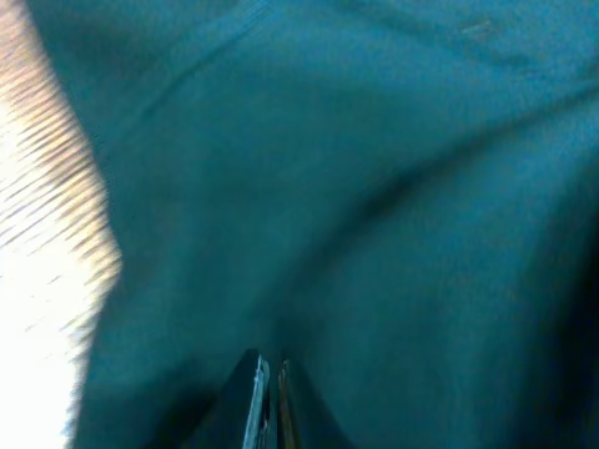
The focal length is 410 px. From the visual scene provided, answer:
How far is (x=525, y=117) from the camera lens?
0.589 ft

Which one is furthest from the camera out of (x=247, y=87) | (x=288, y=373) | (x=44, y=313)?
(x=247, y=87)

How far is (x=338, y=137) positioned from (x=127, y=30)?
7.6cm

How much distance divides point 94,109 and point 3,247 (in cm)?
4.6

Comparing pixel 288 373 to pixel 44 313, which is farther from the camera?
pixel 44 313

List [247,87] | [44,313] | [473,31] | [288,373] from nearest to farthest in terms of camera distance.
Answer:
[288,373] < [44,313] < [247,87] < [473,31]

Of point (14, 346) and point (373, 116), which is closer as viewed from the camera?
point (14, 346)

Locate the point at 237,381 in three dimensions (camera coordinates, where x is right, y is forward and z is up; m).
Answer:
(-0.012, 0.075, -0.029)

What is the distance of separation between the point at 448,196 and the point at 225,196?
0.271 ft

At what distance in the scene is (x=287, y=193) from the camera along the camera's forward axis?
132mm

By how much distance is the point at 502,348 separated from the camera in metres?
0.135

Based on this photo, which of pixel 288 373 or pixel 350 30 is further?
pixel 350 30

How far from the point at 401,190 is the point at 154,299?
0.091 metres

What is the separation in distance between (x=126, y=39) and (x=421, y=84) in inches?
4.31

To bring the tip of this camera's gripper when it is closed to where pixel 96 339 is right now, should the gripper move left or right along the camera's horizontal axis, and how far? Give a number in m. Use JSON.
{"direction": "left", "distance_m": 0.047}

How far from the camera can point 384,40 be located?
0.523 feet

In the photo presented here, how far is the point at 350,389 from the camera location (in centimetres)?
12.0

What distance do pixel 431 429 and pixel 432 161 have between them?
0.091 m

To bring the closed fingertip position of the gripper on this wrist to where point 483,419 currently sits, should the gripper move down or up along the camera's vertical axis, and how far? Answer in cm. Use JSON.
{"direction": "down", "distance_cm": 2.5}

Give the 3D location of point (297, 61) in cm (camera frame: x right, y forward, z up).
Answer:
(-0.1, 14.3, 5.7)

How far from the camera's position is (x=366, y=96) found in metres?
0.151

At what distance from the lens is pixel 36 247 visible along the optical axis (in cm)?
10.5

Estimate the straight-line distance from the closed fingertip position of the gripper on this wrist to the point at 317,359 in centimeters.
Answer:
2.8

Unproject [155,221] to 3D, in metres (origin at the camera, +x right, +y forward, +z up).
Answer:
(-0.042, 0.115, 0.001)

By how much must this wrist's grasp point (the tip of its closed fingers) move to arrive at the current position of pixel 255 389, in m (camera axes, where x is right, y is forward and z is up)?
(-0.001, -0.022, 0.004)

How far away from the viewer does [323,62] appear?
14.6 centimetres

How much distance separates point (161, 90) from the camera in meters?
0.123
